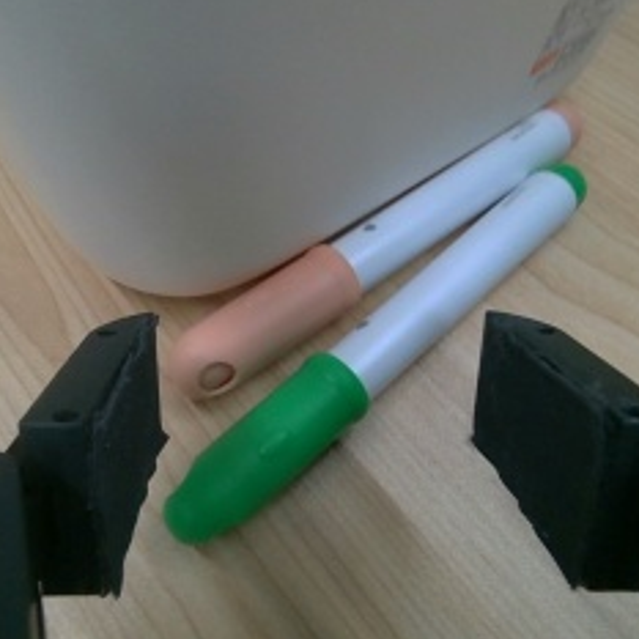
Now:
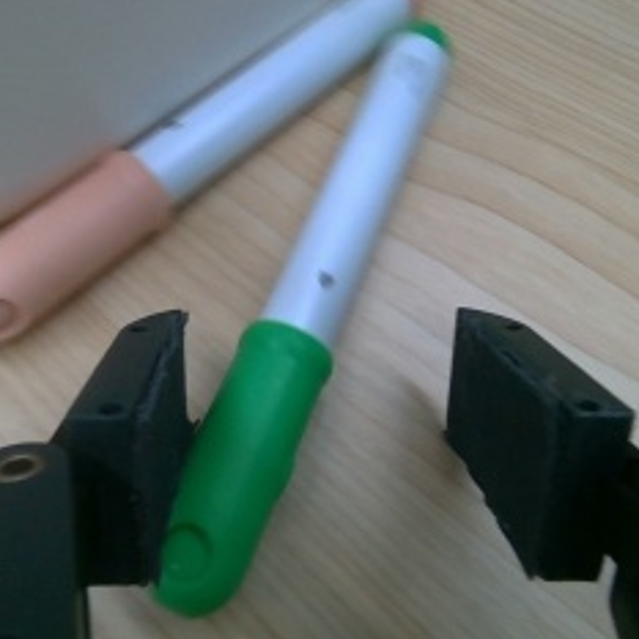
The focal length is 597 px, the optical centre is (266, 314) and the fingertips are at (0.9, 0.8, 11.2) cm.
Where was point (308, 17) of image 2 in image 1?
[486, 142]
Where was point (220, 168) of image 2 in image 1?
[399, 266]
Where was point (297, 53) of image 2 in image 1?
[472, 173]
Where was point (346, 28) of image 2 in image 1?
[512, 155]
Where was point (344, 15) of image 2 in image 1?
[513, 142]
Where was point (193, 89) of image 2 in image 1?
[389, 194]
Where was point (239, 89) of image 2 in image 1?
[423, 199]
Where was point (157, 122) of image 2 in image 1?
[357, 221]
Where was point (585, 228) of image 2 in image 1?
out of view
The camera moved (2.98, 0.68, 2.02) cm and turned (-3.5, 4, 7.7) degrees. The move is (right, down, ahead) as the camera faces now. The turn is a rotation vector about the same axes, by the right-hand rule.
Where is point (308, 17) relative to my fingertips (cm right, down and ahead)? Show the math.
Same point in image 1: (486, 142)
Lens distortion: small
With the camera's turn undone = (486, 142) rotated by (3.5, -4, -7.7) degrees = (417, 81)
Disparity in x = 417 − 308 = 109 px
Pixels from centre = 417 − 266 = 151 px
Depth = (focal length × move right − pixels from centre × move ahead) / disparity = (597 × 2.98 − 151 × 2.02) / 109 = (1779.06 − 305.02) / 109 = 1474.04 / 109 = 13.5 cm
Right of the camera = (x − centre x) × depth / focal length = (308 − 266) × 13.5 / 597 = 0.9 cm
Down from the camera = (y − centre y) × depth / focal length = (17 − 314) × 13.5 / 597 = -6.7 cm
From the fingertips = (right, down, depth) − fingertips = (0.9, -6.7, 13.5) − (0.9, 0.8, 11.2) = (0.0, -7.5, 2.3) cm
Is that point where the fingertips would close? no
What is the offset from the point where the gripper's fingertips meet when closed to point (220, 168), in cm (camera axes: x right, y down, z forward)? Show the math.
Same point in image 1: (399, 266)
Lens distortion: small
With the camera's turn undone = (399, 266) rotated by (3.5, -4, -7.7) degrees = (347, 215)
Disparity in x = 347 − 220 = 127 px
Pixels from centre = 347 − 266 = 81 px
Depth = (focal length × move right − pixels from centre × move ahead) / disparity = (597 × 2.98 − 81 × 2.02) / 127 = (1779.06 − 163.62) / 127 = 1615.44 / 127 = 12.7 cm
Right of the camera = (x − centre x) × depth / focal length = (220 − 266) × 12.7 / 597 = -1.0 cm
Down from the camera = (y − centre y) × depth / focal length = (168 − 314) × 12.7 / 597 = -3.1 cm
From the fingertips = (right, down, depth) − fingertips = (-1.0, -3.1, 12.7) − (0.9, 0.8, 11.2) = (-1.9, -3.9, 1.5) cm
Is that point where the fingertips would close? no
